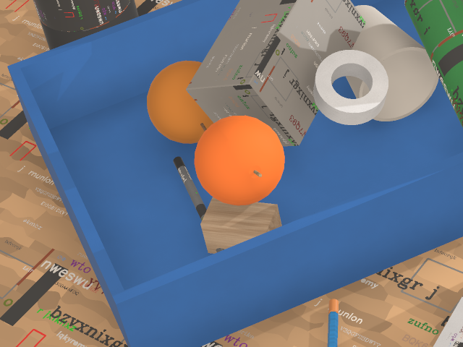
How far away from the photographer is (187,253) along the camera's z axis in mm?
1092

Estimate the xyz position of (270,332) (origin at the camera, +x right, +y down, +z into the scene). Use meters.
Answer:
(0.028, 0.115, 1.025)

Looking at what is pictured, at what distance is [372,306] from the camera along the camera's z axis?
1.025 m

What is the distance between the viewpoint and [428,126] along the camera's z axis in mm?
1148

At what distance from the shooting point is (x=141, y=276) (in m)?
1.082

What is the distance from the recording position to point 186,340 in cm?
101.6

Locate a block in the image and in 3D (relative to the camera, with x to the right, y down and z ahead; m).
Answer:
[236,223], at (0.004, 0.037, 1.061)

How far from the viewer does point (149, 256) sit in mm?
1097

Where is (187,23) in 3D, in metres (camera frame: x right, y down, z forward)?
(-0.037, -0.128, 1.213)

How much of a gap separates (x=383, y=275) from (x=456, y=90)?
0.153m

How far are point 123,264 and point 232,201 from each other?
0.108m

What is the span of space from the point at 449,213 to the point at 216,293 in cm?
18.3

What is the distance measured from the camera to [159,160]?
46.21 inches

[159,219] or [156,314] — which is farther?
[159,219]

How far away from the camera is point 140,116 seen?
1219mm

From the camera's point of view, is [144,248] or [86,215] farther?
[144,248]

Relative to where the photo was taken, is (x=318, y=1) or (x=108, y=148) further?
(x=108, y=148)

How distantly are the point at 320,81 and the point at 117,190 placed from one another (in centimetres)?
19.6
